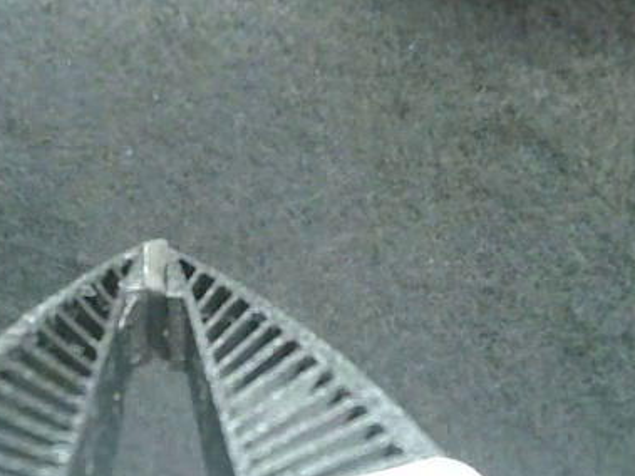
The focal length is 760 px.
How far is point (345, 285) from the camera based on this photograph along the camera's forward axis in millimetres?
161

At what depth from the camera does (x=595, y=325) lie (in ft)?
0.564

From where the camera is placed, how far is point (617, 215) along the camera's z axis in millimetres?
177

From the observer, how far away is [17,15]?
0.501 feet

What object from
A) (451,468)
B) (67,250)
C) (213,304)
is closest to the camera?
(451,468)

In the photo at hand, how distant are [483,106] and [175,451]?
99 mm

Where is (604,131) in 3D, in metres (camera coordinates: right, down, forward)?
(0.064, -0.024, 0.180)

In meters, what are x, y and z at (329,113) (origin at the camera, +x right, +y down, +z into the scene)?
(0.003, -0.027, 0.166)

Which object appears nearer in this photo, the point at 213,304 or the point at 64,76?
the point at 213,304

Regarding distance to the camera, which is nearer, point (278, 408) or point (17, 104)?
point (278, 408)

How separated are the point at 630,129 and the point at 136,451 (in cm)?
12.9

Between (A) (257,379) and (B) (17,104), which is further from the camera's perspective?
(B) (17,104)

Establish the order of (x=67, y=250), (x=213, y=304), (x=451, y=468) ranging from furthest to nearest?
(x=67, y=250)
(x=213, y=304)
(x=451, y=468)

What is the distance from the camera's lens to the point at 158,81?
158mm

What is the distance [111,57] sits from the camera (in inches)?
6.15

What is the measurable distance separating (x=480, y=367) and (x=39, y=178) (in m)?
0.098

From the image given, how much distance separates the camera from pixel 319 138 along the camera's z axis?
164 mm

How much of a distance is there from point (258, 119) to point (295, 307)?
40 millimetres

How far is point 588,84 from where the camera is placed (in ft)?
0.595

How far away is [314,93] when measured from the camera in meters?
0.166

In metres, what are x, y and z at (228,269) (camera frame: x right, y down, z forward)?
(-0.018, 0.006, 0.155)

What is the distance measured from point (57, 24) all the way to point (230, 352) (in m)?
0.088
